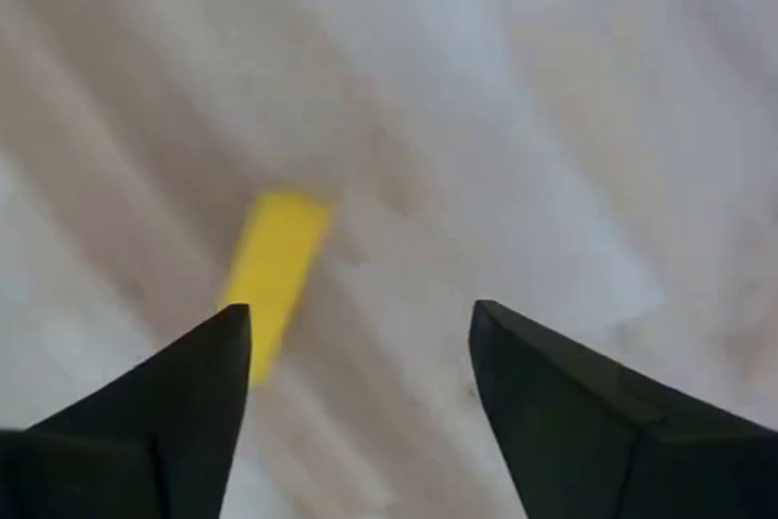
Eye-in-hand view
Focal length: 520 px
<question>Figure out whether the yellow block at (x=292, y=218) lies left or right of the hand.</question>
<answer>left</answer>
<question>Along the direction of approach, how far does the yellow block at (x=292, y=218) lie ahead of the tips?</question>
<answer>7.2 centimeters</answer>
